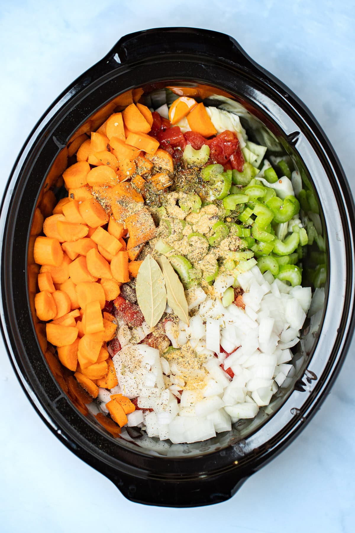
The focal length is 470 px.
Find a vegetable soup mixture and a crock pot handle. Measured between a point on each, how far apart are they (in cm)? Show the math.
Vegetable soup mixture: at (174, 271), depth ≈ 37.6 cm
Crock pot handle: at (179, 45), depth ≈ 34.1 cm
Gap across the image ≈ 16.4 cm
Depth gap = 37.6 - 34.1 = 3.5 cm
Total distance = sqrt(gap across the image^2 + depth gap^2) = sqrt(16.4^2 + 3.5^2) = 16.8 cm
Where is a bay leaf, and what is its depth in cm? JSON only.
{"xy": [151, 291], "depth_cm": 36.4}
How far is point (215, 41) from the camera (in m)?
0.340
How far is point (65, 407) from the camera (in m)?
0.338
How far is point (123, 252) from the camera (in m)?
0.368
